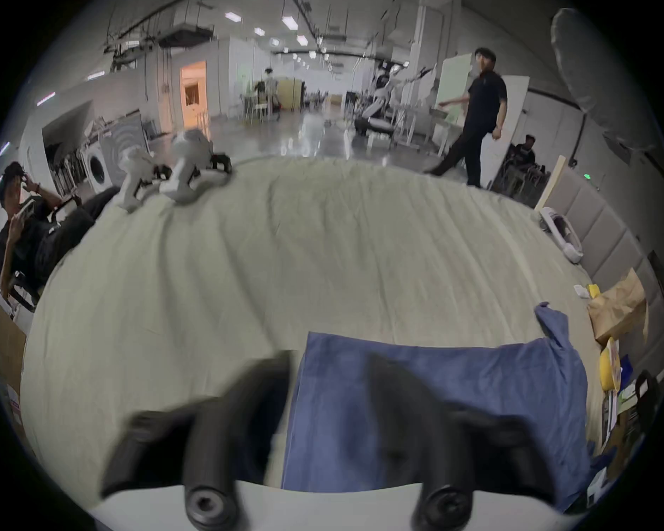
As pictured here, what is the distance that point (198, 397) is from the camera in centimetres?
13.4

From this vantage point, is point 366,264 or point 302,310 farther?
point 366,264

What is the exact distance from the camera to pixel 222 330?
0.187 meters

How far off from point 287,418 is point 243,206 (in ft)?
1.162

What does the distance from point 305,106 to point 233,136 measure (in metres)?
3.096

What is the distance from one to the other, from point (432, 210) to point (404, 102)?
365.8cm

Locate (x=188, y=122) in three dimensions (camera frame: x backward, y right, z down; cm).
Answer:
(-396.1, -430.6, -434.1)

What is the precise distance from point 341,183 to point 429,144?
14.755 feet

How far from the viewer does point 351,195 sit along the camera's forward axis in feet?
1.357

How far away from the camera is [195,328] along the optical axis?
0.596 ft

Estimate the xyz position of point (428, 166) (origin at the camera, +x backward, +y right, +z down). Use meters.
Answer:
(-2.407, 1.372, -1.409)

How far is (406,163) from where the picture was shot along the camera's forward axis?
2.304 m

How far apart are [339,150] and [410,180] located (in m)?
2.305

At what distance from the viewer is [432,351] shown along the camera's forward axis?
0.188m

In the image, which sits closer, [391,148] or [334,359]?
[334,359]

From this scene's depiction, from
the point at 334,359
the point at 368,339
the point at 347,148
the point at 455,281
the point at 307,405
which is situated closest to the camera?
the point at 307,405

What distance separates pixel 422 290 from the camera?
0.837 ft

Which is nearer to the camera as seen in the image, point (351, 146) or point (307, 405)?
point (307, 405)

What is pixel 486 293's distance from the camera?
0.860ft

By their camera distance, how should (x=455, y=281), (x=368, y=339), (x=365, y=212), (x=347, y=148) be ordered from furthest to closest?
(x=347, y=148)
(x=365, y=212)
(x=455, y=281)
(x=368, y=339)

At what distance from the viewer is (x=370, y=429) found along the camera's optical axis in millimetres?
129

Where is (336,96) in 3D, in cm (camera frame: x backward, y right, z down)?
(-443.1, 13.9, -485.3)

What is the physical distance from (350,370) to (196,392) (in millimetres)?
151
